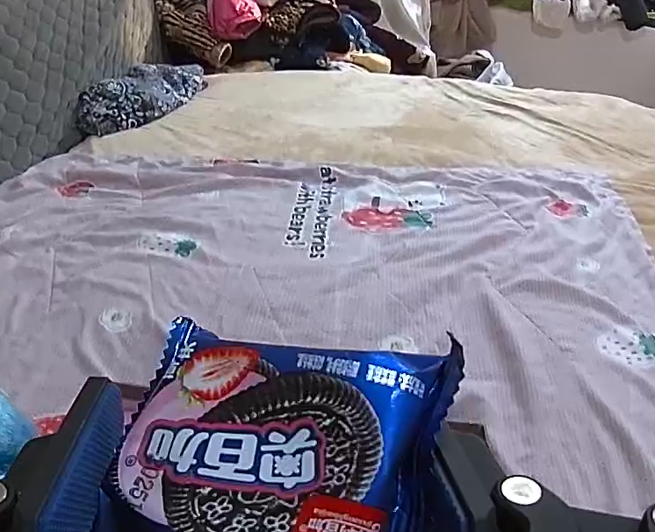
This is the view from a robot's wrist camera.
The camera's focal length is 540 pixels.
Which one is less deep in the scene, the surface at x=542, y=263 or the surface at x=35, y=403?
the surface at x=35, y=403
I want to know how far the surface at x=248, y=6 is from the camera. (Unit: inches) A rough figure will do. Write numbers in words.
sixty inches
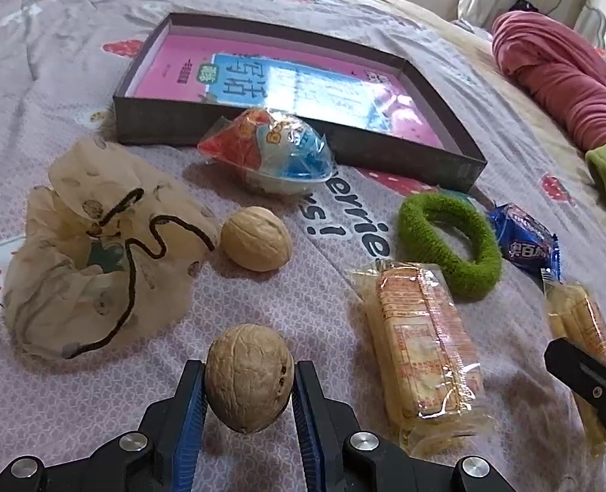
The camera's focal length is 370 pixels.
Which one is less deep in the scene, the surface at x=165, y=131 or the surface at x=495, y=30?
the surface at x=165, y=131
I want to know how far the surface at x=391, y=102 is from the camera. (Unit: inches) A rough figure will do. Write numbers in words.
fifteen inches
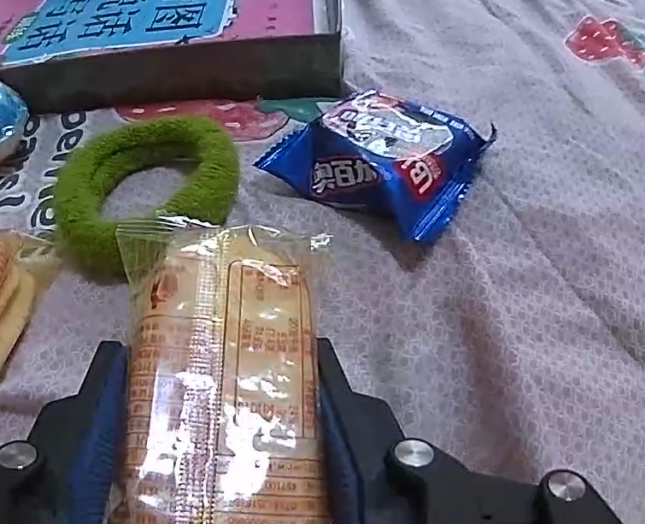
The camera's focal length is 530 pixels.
Which one is less deep in the scene, the surface at x=256, y=257 or the surface at x=86, y=476?
the surface at x=86, y=476
I want to know how far the surface at x=223, y=61 is from the camera. (Unit: inches) A rough figure will do. Write numbers in words.
ten inches
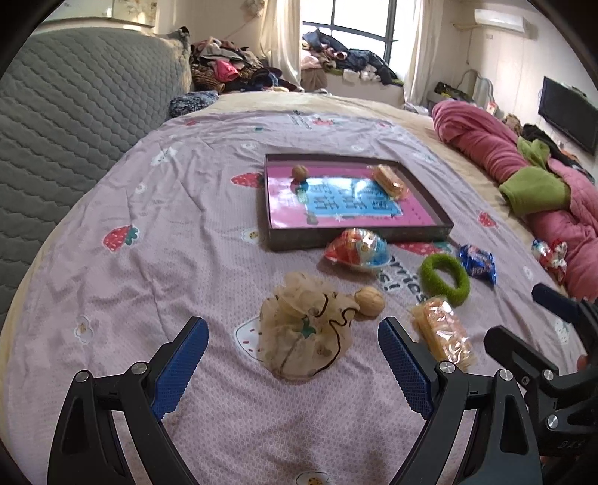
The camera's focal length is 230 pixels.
Which one is less deep in the scene, the surface at x=279, y=235 or the surface at x=168, y=284?
the surface at x=168, y=284
I want to know how far the surface at x=133, y=205 is from the camera. (Unit: inches) A rough figure will do. Write numbers in words.
thirteen inches
